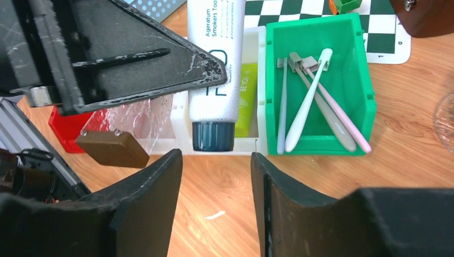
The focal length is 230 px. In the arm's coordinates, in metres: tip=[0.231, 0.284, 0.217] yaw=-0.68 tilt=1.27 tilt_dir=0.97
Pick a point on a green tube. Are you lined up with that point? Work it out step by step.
Green tube: at (249, 76)
Going straight down, the gripper lands at: (215, 155)
Gap right in the image ≈ 0.000 m
Gap up in the image ≈ 0.179 m
Image right, in the arm's axes = (cos(yaw), sin(yaw)) = (cos(-0.68), sin(-0.68)) = (0.778, -0.629)
Image up, in the arm's axes = (-sin(yaw), cos(yaw)) = (0.629, 0.778)
Move = gap right · image right + gap up · image up = 0.000 · (0.778, -0.629) + 0.179 · (0.629, 0.778) = (0.113, 0.139) m
Goal = tip + move = (0.231, 0.284) + (0.113, 0.139) = (0.344, 0.423) m
Length of the move = √(0.113² + 0.139²) = 0.179 m
Lined up (within 0.02 m)? 0.179 ≥ 0.02, so no
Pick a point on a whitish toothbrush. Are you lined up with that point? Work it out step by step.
Whitish toothbrush: at (298, 123)
Going straight down, the gripper lands at: (215, 155)
Gap right in the image ≈ 0.062 m
Gap up in the image ≈ 0.076 m
Image right, in the arm's axes = (cos(yaw), sin(yaw)) = (cos(-0.68), sin(-0.68)) = (0.778, -0.629)
Image up, in the arm's axes = (-sin(yaw), cos(yaw)) = (0.629, 0.778)
Move = gap right · image right + gap up · image up = 0.062 · (0.778, -0.629) + 0.076 · (0.629, 0.778) = (0.096, 0.020) m
Goal = tip + move = (0.231, 0.284) + (0.096, 0.020) = (0.327, 0.304) m
Length of the move = √(0.096² + 0.020²) = 0.098 m
Lined up (within 0.02 m)? 0.098 ≥ 0.02, so no
